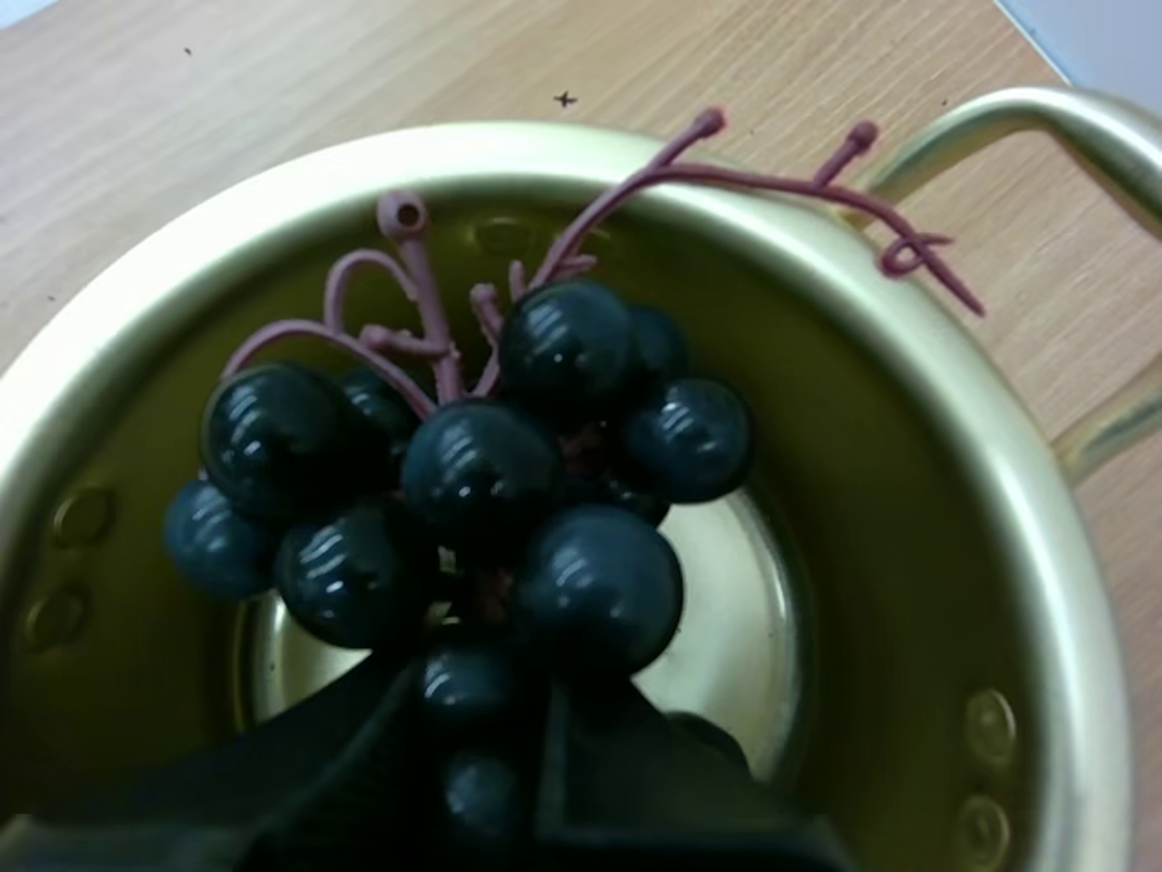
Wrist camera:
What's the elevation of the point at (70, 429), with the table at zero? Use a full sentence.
Relative to the table, the height of the point at (70, 429) is 0.067 metres.

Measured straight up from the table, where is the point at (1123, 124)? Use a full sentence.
Relative to the table, the height of the point at (1123, 124) is 0.091 metres.

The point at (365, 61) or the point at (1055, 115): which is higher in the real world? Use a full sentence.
The one that's higher is the point at (1055, 115).

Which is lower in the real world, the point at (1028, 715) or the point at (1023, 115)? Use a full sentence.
Of the point at (1028, 715) and the point at (1023, 115), the point at (1028, 715) is lower.

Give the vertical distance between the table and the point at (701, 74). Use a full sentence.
Relative to the table, the height of the point at (701, 74) is 0.000 metres.

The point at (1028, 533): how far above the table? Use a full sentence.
Relative to the table, the height of the point at (1028, 533) is 0.072 metres.

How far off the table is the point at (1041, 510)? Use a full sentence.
Measured up from the table, the point at (1041, 510) is at 0.073 metres.

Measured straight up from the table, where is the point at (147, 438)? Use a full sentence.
Measured up from the table, the point at (147, 438) is at 0.057 metres.

